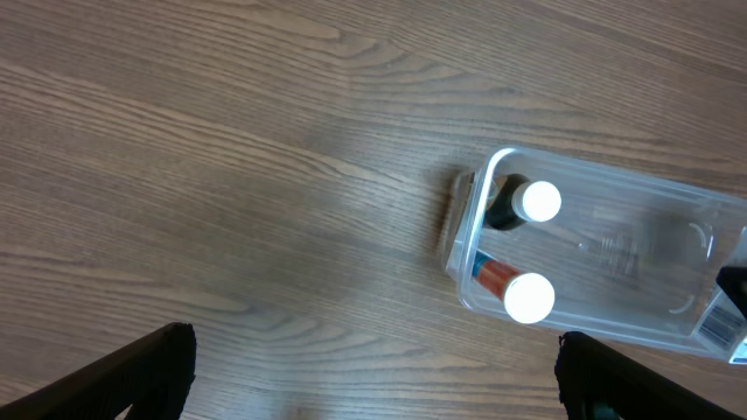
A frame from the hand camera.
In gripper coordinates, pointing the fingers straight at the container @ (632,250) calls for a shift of 11 in to the right and 6 in down.
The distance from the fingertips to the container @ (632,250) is 16 in.
